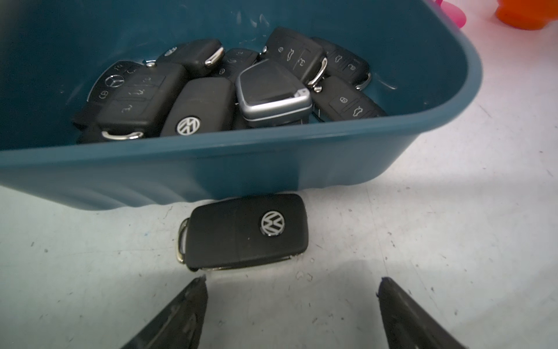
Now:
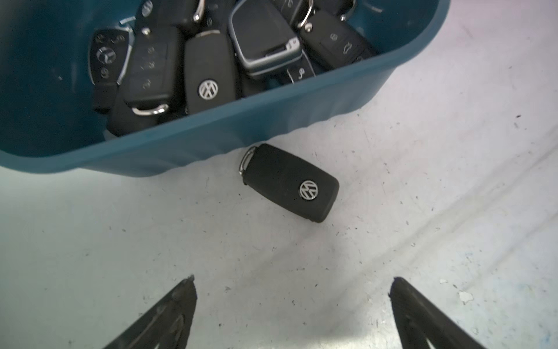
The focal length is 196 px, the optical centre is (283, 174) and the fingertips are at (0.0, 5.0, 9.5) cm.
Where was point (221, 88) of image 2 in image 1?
[203, 127]
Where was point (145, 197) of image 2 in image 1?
[81, 228]
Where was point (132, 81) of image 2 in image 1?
[113, 104]
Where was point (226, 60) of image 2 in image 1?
[220, 103]
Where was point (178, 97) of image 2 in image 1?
[157, 127]
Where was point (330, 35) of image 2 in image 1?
[340, 98]
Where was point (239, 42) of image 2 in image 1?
[243, 89]
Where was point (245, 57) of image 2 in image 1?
[246, 101]
